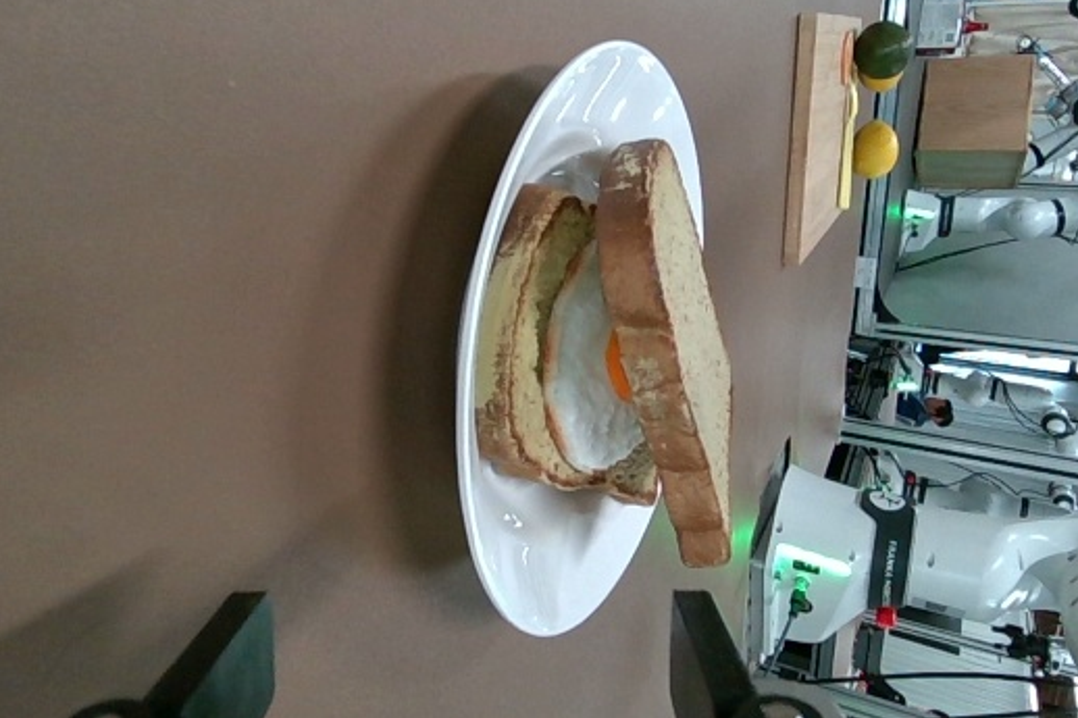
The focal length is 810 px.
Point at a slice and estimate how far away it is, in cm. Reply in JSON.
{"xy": [675, 359], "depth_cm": 26.0}
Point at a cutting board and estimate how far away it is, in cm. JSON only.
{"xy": [814, 211], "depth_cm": 83.5}
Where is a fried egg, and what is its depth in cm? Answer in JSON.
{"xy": [587, 398], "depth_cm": 29.6}
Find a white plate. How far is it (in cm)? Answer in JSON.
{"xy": [550, 550], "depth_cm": 31.5}
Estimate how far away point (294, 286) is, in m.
0.20
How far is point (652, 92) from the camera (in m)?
0.32
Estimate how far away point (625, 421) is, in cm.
32.3
